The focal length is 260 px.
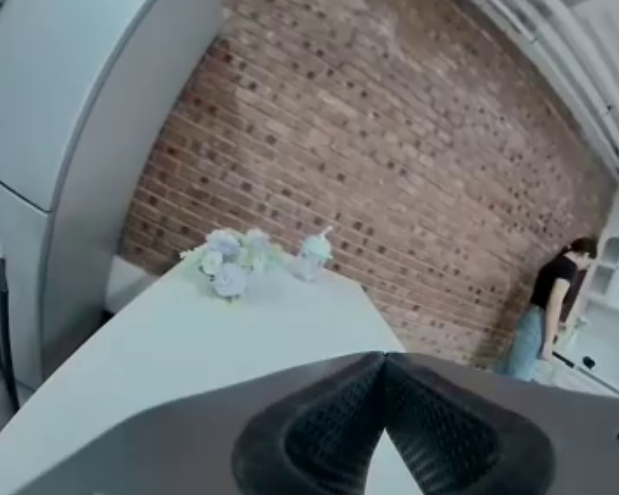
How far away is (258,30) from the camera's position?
1.014 metres

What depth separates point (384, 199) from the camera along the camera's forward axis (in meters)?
1.283

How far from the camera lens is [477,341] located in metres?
1.618

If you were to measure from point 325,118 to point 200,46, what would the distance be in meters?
0.615

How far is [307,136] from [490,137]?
1.086 m

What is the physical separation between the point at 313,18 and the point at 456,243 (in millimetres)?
1440

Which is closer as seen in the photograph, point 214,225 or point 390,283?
point 214,225

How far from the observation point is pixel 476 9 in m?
1.022

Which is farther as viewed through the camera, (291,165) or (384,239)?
(384,239)

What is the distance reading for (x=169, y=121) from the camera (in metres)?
1.089

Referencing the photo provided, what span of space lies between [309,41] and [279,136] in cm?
47.7

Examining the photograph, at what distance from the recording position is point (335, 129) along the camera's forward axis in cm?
117.0

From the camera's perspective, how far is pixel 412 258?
138.7 cm

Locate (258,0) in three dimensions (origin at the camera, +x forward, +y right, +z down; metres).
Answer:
(0.970, -0.308, -1.118)

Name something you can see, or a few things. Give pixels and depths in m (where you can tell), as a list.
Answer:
- grey fridge [79,111]
- cup [316,253]: 0.879 m

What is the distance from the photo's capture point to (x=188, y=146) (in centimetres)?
112.7

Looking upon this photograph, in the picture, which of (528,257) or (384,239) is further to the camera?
(528,257)

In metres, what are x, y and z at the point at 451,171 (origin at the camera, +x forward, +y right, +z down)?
(1.279, 0.771, -0.422)
